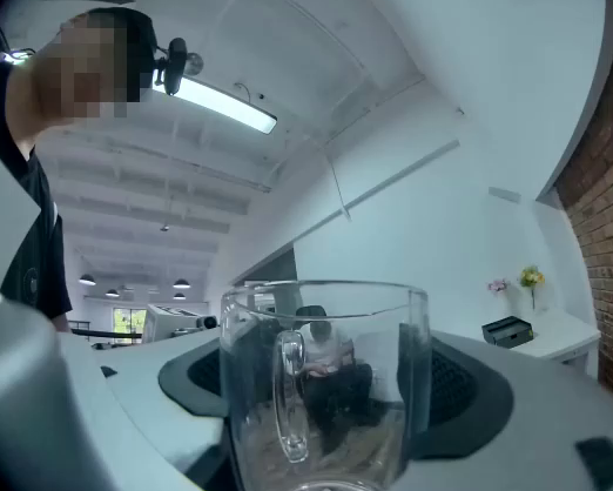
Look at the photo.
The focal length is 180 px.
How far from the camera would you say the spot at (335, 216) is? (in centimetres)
194.9 centimetres.

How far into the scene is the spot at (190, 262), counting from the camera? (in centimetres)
535.8 centimetres.

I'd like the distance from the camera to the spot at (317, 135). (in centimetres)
213.8 centimetres.

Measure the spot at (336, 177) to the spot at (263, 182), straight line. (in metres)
1.524 metres.

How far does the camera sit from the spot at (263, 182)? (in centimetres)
294.9 centimetres.

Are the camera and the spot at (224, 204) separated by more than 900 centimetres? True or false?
False.

